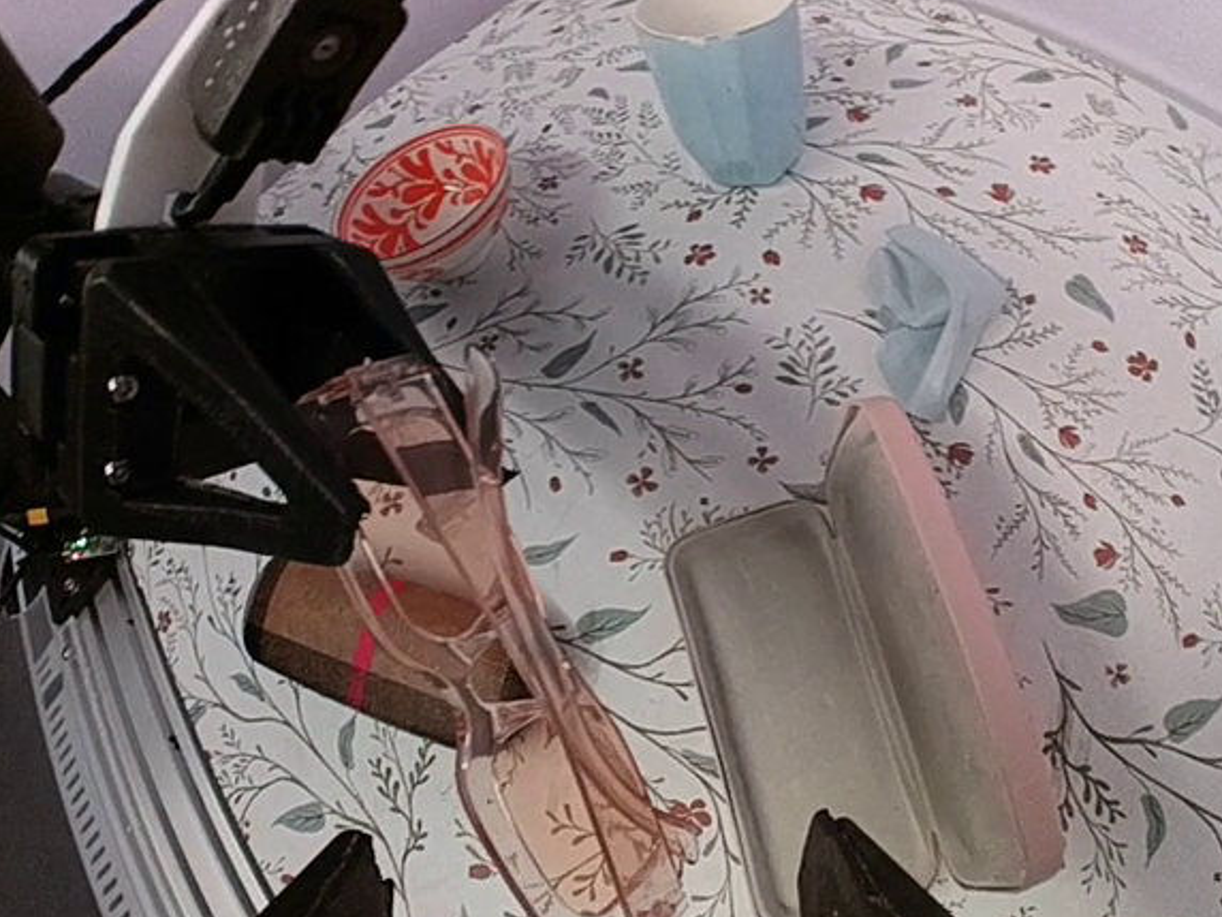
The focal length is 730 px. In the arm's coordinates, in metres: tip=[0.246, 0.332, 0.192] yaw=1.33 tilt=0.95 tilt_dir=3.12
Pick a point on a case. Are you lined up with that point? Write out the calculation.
Case: pixel (853, 672)
Where the gripper would land if lowered vertically: (742, 842)
Error right in the image ≈ 0.048 m
Error up in the image ≈ 0.060 m
Image right, in the arm's axes = (cos(yaw), sin(yaw)) = (cos(1.33), sin(1.33)) = (0.238, 0.971)
Image up, in the arm's axes = (-sin(yaw), cos(yaw)) = (-0.971, 0.238)
Move = error right * image right + error up * image up = 0.048 * (0.238, 0.971) + 0.060 * (-0.971, 0.238) = (-0.047, 0.061) m
Target = tip + move = (0.246, 0.332) + (-0.047, 0.061) = (0.199, 0.393) m
Distance to move = sqrt((-0.047)^2 + 0.061^2) = 0.077 m
Lined up (within 0.02 m)? 0.077 >= 0.02, so no
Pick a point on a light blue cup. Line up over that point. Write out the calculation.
Light blue cup: pixel (721, 41)
Where the gripper would land if lowered vertically: (742, 842)
Error right in the image ≈ 0.049 m (measured parallel to the ground, though from here the point appears left of the landing spot)
Error up in the image ≈ 0.314 m
Image right, in the arm's axes = (cos(yaw), sin(yaw)) = (cos(1.33), sin(1.33)) = (0.238, 0.971)
Image up, in the arm's axes = (-sin(yaw), cos(yaw)) = (-0.971, 0.238)
Move = error right * image right + error up * image up = 0.049 * (0.238, 0.971) + 0.314 * (-0.971, 0.238) = (-0.293, 0.122) m
Target = tip + move = (0.246, 0.332) + (-0.293, 0.122) = (-0.047, 0.454) m
Distance to move = sqrt((-0.293)^2 + 0.122^2) = 0.317 m
Lined up to begin with (within 0.02 m)? 0.317 >= 0.02, so no
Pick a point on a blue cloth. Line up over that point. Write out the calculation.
Blue cloth: pixel (938, 298)
Where the gripper would land if lowered vertically: (742, 842)
Error right in the image ≈ 0.120 m
Error up in the image ≈ 0.215 m
Image right, in the arm's axes = (cos(yaw), sin(yaw)) = (cos(1.33), sin(1.33)) = (0.238, 0.971)
Image up, in the arm's axes = (-sin(yaw), cos(yaw)) = (-0.971, 0.238)
Move = error right * image right + error up * image up = 0.120 * (0.238, 0.971) + 0.215 * (-0.971, 0.238) = (-0.180, 0.168) m
Target = tip + move = (0.246, 0.332) + (-0.180, 0.168) = (0.066, 0.500) m
Distance to move = sqrt((-0.180)^2 + 0.168^2) = 0.246 m
Lined up to begin with (within 0.02 m)? 0.246 >= 0.02, so no
